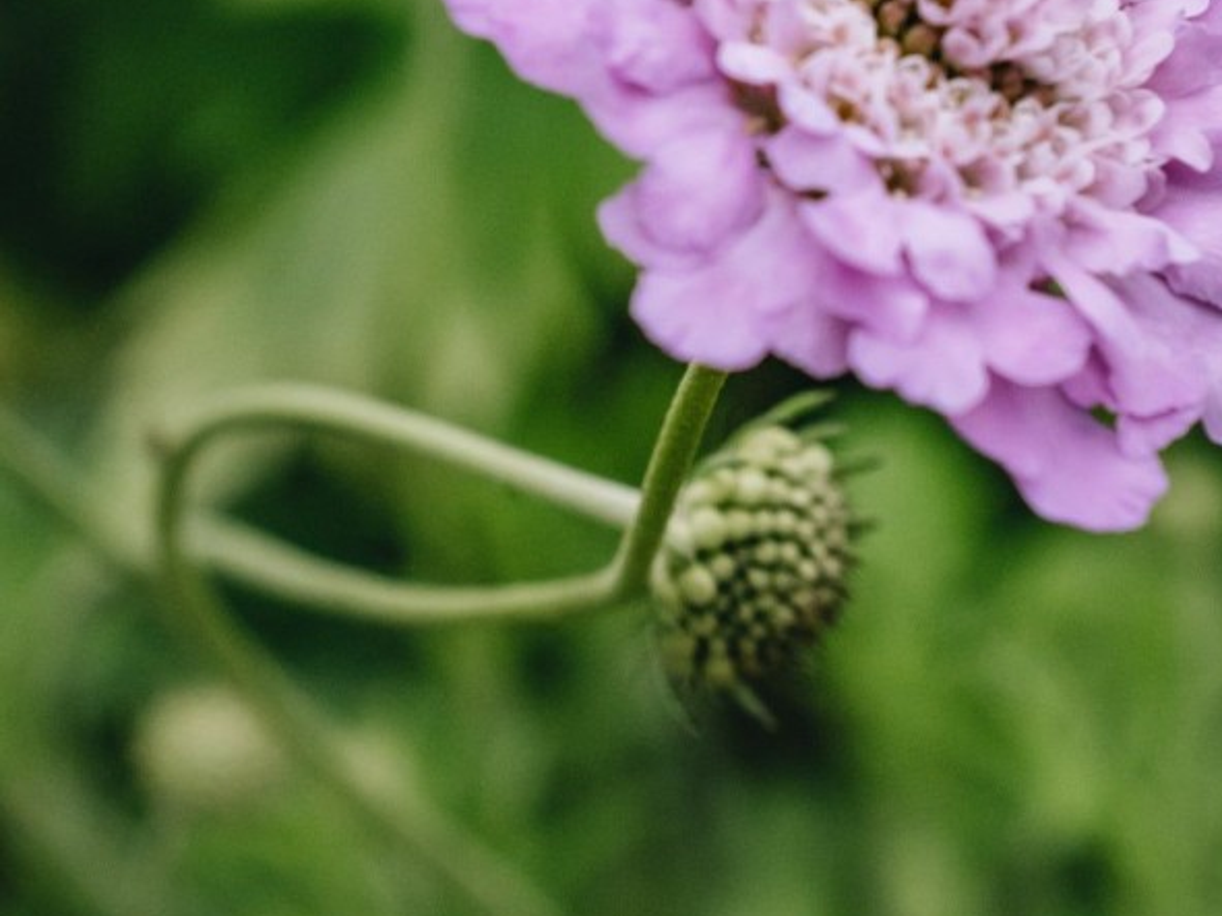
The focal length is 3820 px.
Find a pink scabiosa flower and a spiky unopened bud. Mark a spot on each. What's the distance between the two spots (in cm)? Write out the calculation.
Pink scabiosa flower: pixel (948, 67), depth ≈ 21.4 cm
Spiky unopened bud: pixel (751, 563), depth ≈ 22.3 cm
Gap in the image plane ≈ 3.1 cm
Depth gap = 22.3 - 21.4 = 0.9 cm
Distance = √(gap in the image plane² + depth gap²) = √(3.1² + 0.9²) = 3.2 cm
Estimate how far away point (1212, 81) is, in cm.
21.2
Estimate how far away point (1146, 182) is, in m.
0.21
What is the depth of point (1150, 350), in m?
0.20
